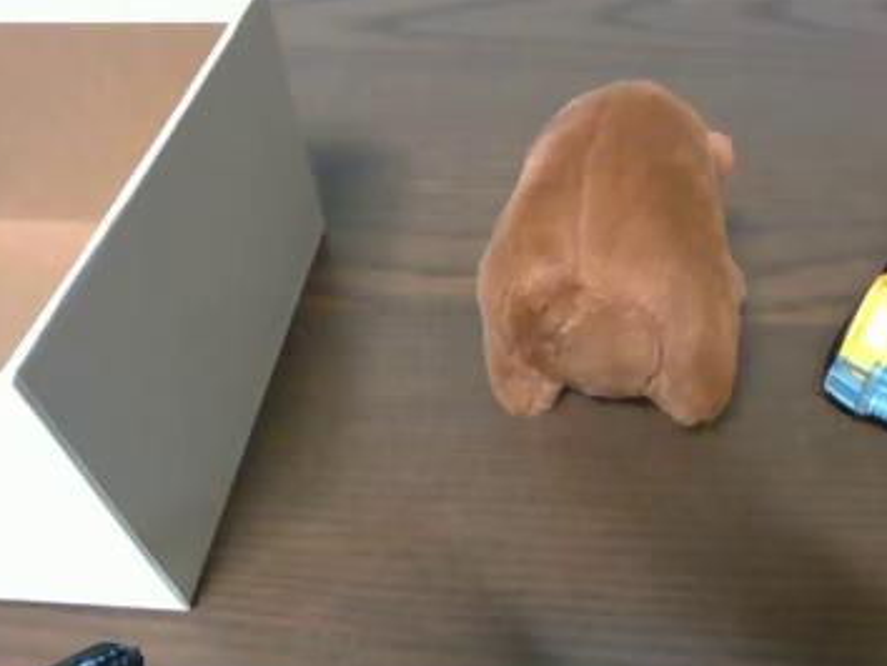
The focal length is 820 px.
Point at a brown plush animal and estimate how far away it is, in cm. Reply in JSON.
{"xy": [617, 259], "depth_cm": 23.2}
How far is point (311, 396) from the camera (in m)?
0.292
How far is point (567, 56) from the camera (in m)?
0.448
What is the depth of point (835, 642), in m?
0.229
